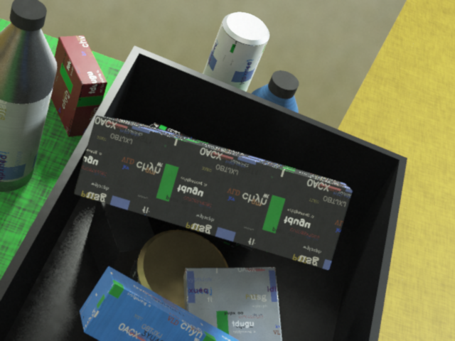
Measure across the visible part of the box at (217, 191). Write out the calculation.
Actual size ≈ 20.8 cm
Edges: (85, 152), (340, 227)
Size in pixels = √((340 - 85)² + (227 - 152)²) = 266 px
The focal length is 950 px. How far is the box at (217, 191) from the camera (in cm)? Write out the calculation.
Distance = focal length · actual size / size in pixels = 950 · 20.8 / 266 = 74.3 cm
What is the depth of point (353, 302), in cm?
90.2
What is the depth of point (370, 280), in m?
0.869
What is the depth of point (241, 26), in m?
1.010
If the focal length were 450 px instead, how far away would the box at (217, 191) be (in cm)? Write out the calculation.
Distance = focal length · actual size / size in pixels = 450 · 20.8 / 266 = 35.2 cm
